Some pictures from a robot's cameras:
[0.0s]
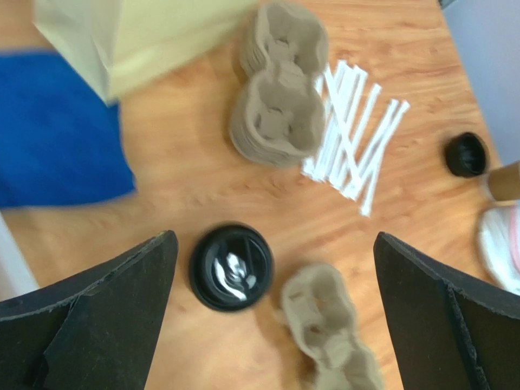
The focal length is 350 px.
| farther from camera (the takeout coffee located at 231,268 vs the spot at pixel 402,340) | The takeout coffee located at 231,268. |
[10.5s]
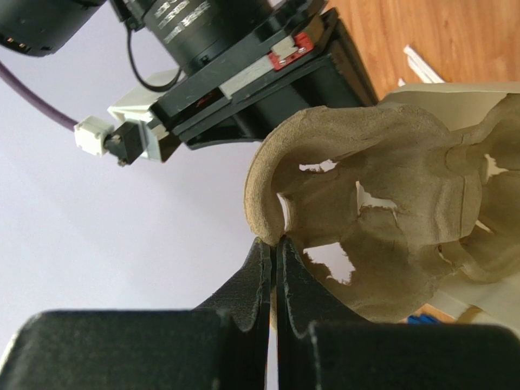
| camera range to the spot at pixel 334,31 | 0.17 metres. |
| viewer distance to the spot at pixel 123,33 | 0.71 metres. |
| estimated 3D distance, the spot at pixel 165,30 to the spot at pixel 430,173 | 0.13 metres. |
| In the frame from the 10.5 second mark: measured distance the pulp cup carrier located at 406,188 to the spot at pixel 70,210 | 0.68 metres. |
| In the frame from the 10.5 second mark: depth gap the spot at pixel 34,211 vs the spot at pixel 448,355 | 0.64 metres. |
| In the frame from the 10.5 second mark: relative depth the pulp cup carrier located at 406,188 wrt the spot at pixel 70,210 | -0.54 metres. |
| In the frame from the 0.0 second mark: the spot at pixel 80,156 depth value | 0.36 metres. |
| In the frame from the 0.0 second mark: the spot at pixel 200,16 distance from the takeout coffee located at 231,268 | 0.27 metres. |
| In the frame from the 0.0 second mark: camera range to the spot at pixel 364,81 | 0.63 metres. |
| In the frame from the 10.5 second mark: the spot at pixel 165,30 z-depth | 0.16 metres. |
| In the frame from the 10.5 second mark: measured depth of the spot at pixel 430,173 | 0.14 metres. |
